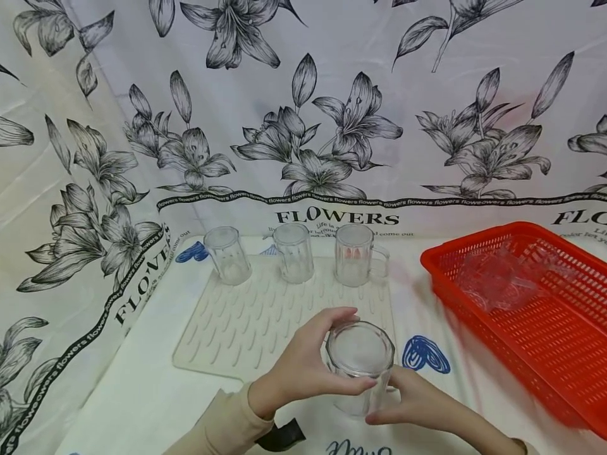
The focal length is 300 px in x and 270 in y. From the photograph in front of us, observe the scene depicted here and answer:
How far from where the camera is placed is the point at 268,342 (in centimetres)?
54.7

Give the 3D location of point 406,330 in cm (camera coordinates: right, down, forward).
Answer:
(18.6, 20.8, 54.8)

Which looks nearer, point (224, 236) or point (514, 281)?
point (514, 281)

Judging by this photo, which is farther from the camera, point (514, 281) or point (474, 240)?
point (474, 240)

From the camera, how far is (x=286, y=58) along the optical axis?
1.507 feet

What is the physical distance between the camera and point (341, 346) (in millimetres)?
332

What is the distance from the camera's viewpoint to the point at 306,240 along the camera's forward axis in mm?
591

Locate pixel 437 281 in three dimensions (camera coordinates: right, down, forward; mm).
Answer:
(244, 109, 553)

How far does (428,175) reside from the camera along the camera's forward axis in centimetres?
59.7

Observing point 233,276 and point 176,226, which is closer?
point 233,276

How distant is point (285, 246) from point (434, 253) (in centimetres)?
28.4

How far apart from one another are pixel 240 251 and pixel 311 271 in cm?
16.3

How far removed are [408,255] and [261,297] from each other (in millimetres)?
355

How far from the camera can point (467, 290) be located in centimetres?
59.6

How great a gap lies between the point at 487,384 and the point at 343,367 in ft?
0.985

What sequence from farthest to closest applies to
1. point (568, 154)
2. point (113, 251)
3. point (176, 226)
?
point (176, 226), point (568, 154), point (113, 251)

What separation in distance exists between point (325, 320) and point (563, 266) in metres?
0.508

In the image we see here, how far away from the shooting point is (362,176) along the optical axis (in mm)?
609

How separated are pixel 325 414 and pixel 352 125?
519 mm

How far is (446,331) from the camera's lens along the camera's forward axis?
1.759 ft

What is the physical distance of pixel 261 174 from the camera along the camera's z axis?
65.2 cm

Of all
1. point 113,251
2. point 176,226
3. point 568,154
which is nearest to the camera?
point 113,251

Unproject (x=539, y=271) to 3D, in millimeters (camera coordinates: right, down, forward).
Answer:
(452, 95, 592)
